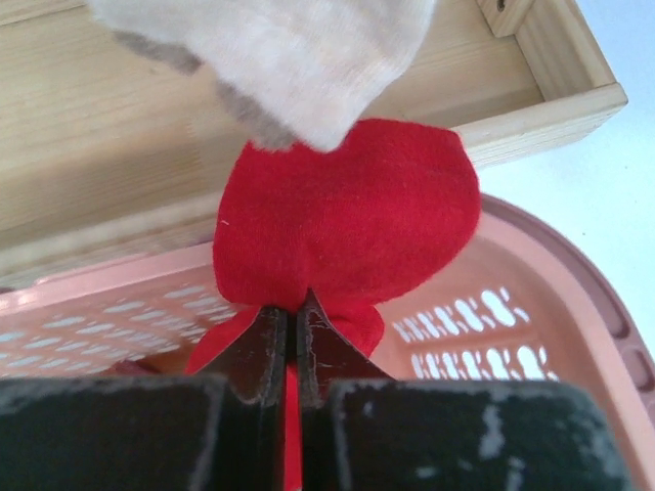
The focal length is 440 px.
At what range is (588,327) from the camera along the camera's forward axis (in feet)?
0.413

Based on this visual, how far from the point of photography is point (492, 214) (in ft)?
0.442

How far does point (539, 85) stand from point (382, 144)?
260mm

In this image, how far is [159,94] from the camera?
0.325 m

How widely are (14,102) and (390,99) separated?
0.939 ft

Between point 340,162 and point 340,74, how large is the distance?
0.169 ft

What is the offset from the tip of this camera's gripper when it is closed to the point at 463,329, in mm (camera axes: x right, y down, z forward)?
(69, 18, 42)

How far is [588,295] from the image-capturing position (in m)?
0.129

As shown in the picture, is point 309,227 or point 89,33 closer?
point 309,227

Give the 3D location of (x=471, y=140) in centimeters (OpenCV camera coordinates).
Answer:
(8.7, -6.4, 27.5)

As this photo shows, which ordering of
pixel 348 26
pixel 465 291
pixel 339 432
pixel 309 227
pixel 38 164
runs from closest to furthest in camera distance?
1. pixel 339 432
2. pixel 348 26
3. pixel 309 227
4. pixel 465 291
5. pixel 38 164

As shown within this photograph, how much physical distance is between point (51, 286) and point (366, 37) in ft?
0.412

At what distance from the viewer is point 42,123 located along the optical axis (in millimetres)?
316

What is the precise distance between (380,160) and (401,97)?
222mm

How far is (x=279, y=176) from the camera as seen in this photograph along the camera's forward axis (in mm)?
135

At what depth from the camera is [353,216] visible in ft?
0.405

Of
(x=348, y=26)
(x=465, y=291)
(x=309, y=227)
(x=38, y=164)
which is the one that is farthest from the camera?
(x=38, y=164)

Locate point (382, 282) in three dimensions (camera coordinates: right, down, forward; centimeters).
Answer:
(1.6, 1.1, 13.3)

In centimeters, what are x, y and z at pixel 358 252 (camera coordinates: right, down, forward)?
(0.9, 0.2, 12.6)

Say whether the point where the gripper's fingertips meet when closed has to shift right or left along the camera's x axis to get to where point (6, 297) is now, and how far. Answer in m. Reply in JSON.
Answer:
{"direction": "left", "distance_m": 0.093}

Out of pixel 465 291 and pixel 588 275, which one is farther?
pixel 465 291

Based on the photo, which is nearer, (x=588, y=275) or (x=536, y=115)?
(x=588, y=275)

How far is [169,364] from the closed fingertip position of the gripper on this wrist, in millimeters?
153

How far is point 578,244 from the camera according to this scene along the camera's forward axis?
317mm

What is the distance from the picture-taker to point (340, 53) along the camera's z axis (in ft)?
0.258

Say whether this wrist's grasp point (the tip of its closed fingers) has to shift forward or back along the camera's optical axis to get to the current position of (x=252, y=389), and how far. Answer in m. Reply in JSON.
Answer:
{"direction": "back", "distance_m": 0.079}

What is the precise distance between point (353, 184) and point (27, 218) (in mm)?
283
